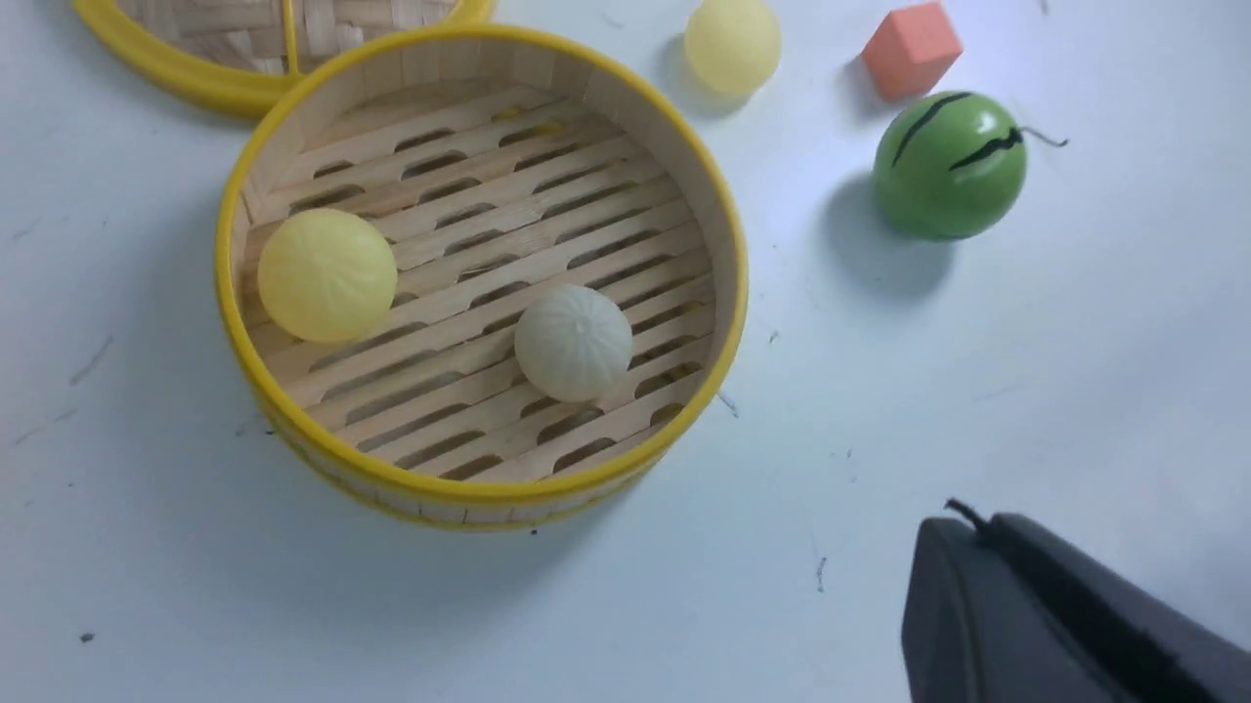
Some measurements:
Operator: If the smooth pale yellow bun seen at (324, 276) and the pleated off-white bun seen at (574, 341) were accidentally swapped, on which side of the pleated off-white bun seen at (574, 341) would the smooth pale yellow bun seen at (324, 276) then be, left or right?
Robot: right
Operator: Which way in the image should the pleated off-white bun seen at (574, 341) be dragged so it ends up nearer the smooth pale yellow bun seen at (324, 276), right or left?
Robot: left
